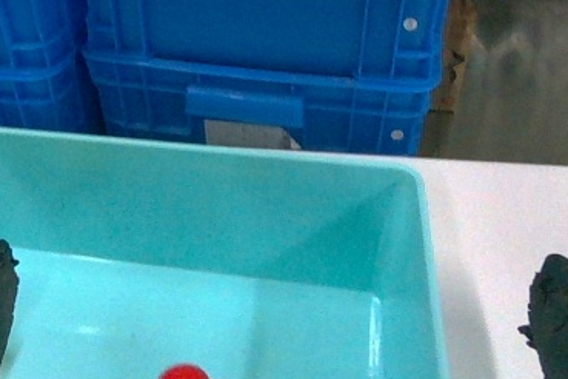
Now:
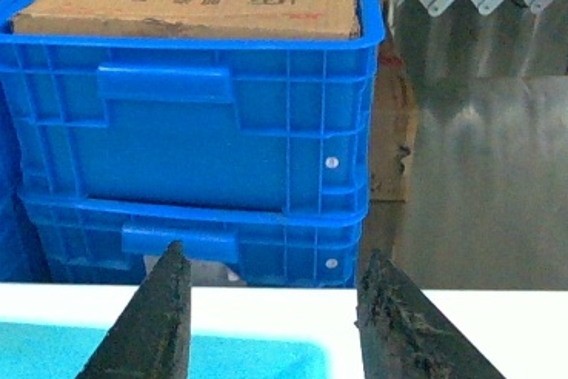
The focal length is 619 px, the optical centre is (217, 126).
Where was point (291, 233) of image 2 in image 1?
[360, 100]
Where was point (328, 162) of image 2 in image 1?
[406, 23]
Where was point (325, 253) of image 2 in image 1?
[392, 122]
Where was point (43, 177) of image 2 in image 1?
[109, 34]
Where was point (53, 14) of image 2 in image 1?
out of view
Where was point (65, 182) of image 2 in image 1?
[131, 40]
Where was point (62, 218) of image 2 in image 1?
[125, 77]
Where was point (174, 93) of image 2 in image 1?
out of view
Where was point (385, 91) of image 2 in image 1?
out of view
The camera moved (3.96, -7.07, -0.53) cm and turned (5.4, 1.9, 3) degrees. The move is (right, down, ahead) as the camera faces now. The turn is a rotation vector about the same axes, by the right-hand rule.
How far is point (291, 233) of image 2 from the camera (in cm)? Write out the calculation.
In image 1: (360, 100)
Lens distortion: small
With the camera's turn undone = (360, 100) rotated by (-5.4, -1.9, -3) degrees = (339, 151)
Disparity in y = 151 - 233 = -82 px
Pixels from centre = 151 - 126 = 25 px
Depth = (focal length * move down - pixels from centre * move ahead) / disparity = (619 * (-7.07) - 25 * (-0.53)) / (-82) = (-4376.33 - (-13.25)) / (-82) = -4363.08 / (-82) = 53.2 cm
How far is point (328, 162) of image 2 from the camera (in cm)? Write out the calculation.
In image 1: (406, 23)
Lens distortion: small
With the camera's turn undone = (406, 23) rotated by (-5.4, -1.9, -3) degrees = (378, 74)
Disparity in y = 74 - 162 = -88 px
Pixels from centre = 74 - 126 = -52 px
Depth = (focal length * move down - pixels from centre * move ahead) / disparity = (619 * (-7.07) - (-52) * (-0.53)) / (-88) = (-4376.33 - 27.56) / (-88) = -4403.89 / (-88) = 50.0 cm
